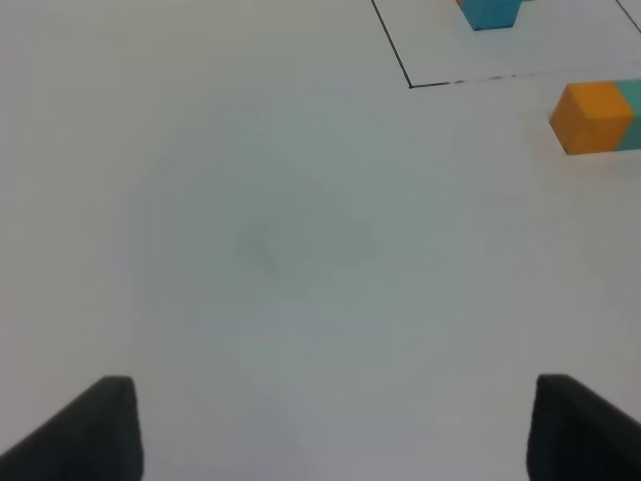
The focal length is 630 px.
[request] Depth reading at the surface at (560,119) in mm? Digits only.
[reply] 504
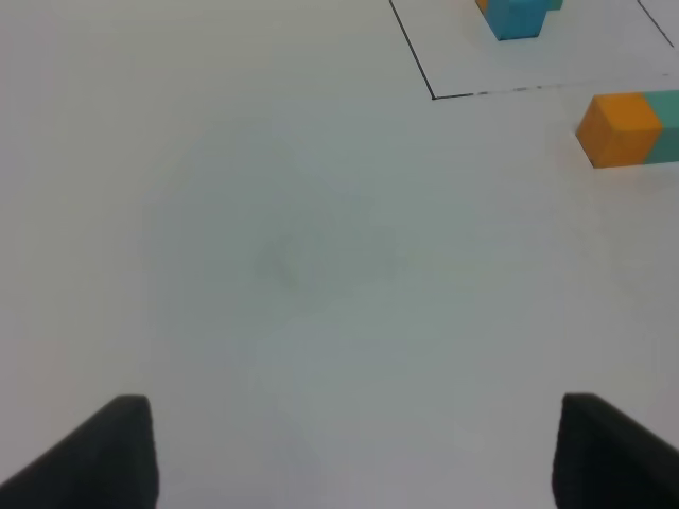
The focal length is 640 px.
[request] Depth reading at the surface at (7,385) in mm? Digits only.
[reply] 361
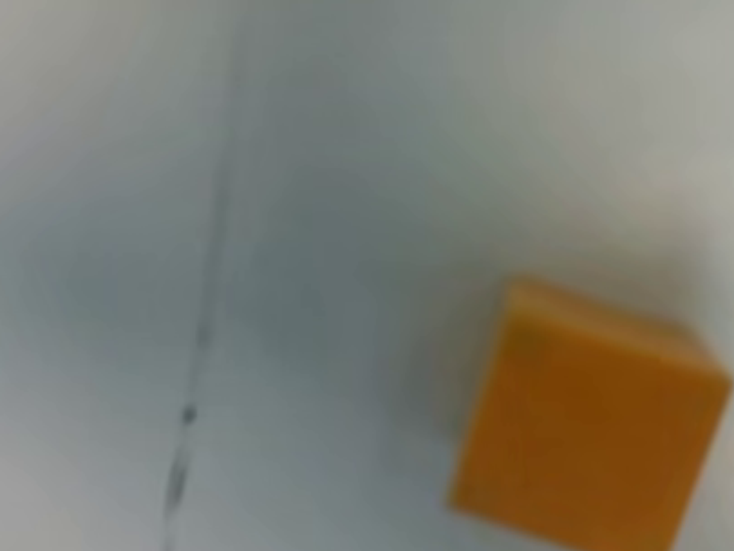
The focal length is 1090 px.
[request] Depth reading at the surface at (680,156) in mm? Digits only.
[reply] 205
